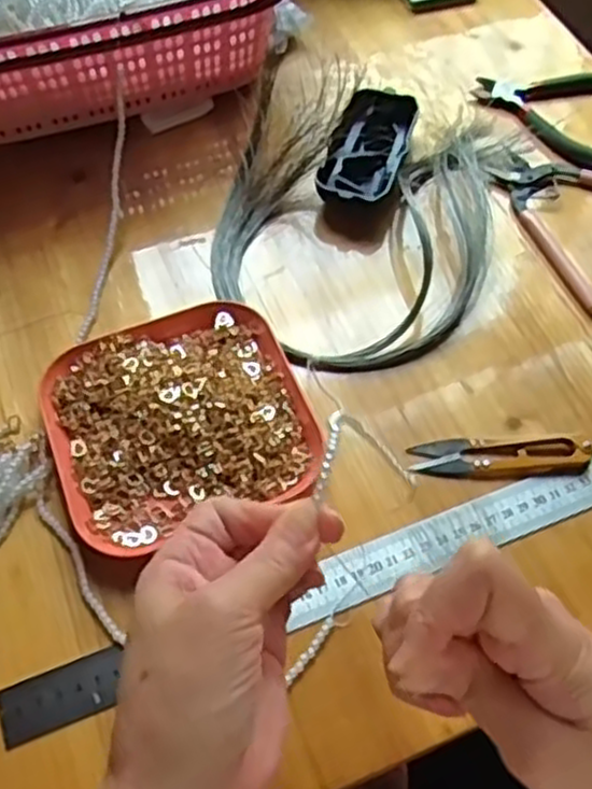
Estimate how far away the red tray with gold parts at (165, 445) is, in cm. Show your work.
Opposite edges: (56, 472), (297, 382)
True span ≈ 14.9 cm
Apparent span = √((297 − 56)² + (472 − 382)²) = 257 px
Focal length ≈ 810 px
Depth = focal length × true span ÷ apparent span = 810 × 14.9 ÷ 257 = 47.0 cm
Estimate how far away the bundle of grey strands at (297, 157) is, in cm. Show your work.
Opposite edges: (338, 59), (338, 372)
True span ≈ 21.0 cm
Apparent span = 372 − 59 = 313 px
Depth = focal length × true span ÷ apparent span = 810 × 21.0 ÷ 313 = 54.3 cm
